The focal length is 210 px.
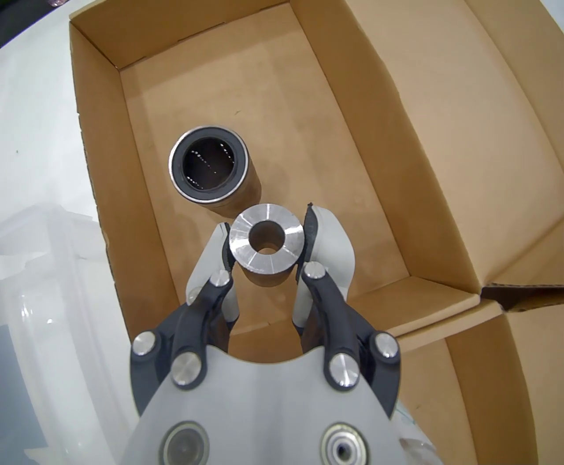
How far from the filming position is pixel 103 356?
0.10 m

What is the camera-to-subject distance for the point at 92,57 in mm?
181

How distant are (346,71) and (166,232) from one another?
0.21 meters

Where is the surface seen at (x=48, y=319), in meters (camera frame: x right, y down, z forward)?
(-0.239, 0.103, 0.202)

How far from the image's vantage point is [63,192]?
0.22 metres

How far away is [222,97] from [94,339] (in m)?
0.22

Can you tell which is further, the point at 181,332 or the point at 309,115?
the point at 309,115

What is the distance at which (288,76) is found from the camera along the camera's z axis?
203 millimetres

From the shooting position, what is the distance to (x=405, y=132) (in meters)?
0.13

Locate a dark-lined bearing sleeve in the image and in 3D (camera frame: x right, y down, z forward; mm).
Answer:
(207, 164), at (-48, -41, 146)

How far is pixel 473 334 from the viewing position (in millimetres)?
138

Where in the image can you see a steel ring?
(285, 242)

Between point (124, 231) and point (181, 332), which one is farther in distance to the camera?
point (124, 231)

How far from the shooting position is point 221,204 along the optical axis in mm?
132

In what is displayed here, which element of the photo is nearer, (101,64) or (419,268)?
(419,268)

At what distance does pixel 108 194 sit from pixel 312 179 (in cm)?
16.2

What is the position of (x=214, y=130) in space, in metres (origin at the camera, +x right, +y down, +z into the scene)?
(-0.039, -0.058, 0.131)

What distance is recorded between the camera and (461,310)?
113mm

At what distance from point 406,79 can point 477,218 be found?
0.10m
